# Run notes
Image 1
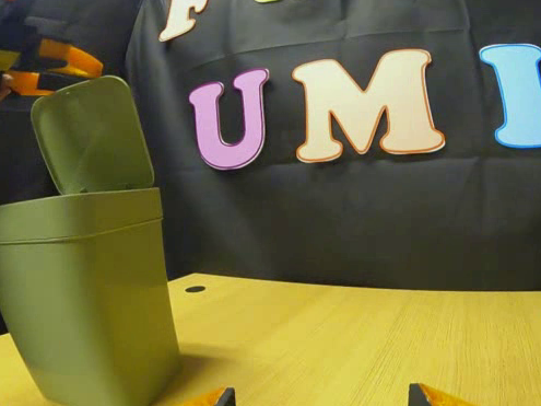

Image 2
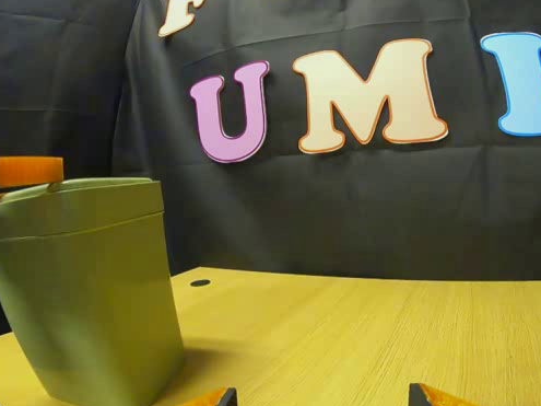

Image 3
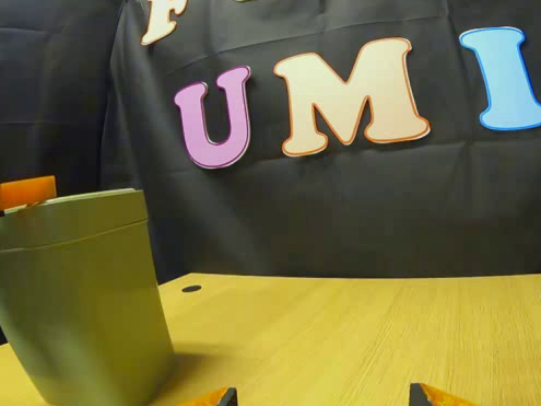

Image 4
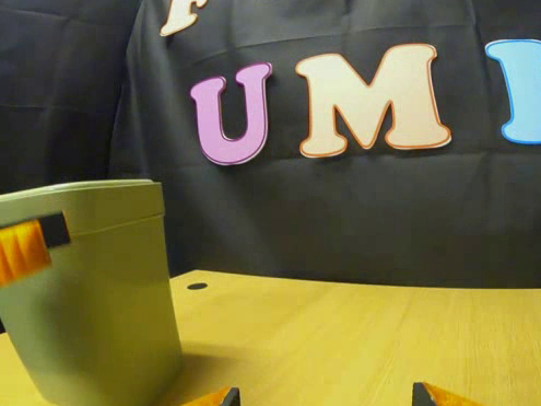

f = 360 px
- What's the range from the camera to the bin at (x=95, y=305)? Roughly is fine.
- In this image, the depth of the bin at (x=95, y=305) is roughly 31 centimeters.
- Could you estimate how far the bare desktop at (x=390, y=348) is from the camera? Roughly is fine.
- The bare desktop at (x=390, y=348) appears at a camera distance of 45 centimeters.
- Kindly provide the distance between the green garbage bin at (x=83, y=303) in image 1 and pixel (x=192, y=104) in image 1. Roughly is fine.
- A string stretched from the green garbage bin at (x=83, y=303) in image 1 to pixel (x=192, y=104) in image 1 would measure 95 centimeters.
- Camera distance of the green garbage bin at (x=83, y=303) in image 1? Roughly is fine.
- The green garbage bin at (x=83, y=303) in image 1 lies at roughly 32 centimeters from the camera.
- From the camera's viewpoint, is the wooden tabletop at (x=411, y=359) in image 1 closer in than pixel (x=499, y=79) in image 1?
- yes
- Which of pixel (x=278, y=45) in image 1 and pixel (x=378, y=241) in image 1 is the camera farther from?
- Of pixel (x=278, y=45) in image 1 and pixel (x=378, y=241) in image 1, the more distant from the viewpoint is pixel (x=278, y=45) in image 1.
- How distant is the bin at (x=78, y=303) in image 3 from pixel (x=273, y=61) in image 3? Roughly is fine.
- The direct distance between pixel (x=273, y=61) in image 3 and the bin at (x=78, y=303) in image 3 works out to 85 centimeters.
